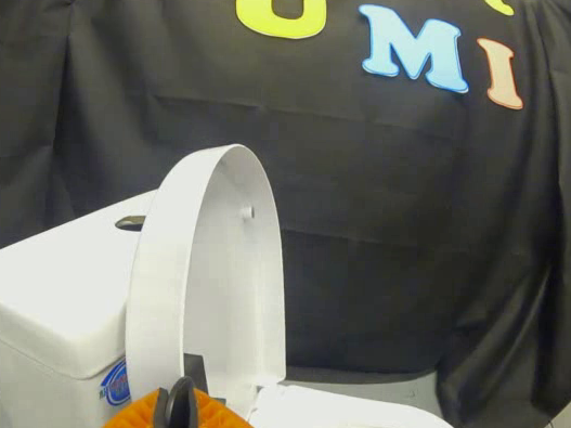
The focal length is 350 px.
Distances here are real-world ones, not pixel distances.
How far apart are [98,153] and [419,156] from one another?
105.4cm

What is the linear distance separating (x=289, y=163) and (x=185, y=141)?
0.340m

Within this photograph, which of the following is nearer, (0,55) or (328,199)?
(0,55)

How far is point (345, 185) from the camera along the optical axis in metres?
1.125

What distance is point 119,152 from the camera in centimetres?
101.0

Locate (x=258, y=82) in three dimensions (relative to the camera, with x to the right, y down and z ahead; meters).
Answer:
(-0.061, -0.475, 1.036)

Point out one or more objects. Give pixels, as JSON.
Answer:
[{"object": "tank", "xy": [50, 301]}]

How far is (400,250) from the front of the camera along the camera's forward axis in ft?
3.873

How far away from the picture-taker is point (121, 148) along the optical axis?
1.013 m

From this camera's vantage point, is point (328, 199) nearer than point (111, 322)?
No

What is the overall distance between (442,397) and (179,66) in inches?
69.61

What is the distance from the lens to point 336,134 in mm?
1085

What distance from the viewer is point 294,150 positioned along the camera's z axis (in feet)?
3.586

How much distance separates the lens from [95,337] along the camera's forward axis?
16.1 cm

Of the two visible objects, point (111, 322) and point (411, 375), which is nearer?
point (111, 322)

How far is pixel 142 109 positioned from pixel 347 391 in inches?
54.69

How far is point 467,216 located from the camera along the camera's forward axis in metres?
1.148

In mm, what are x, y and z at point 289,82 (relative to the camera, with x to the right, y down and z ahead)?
(38, -474, 1042)
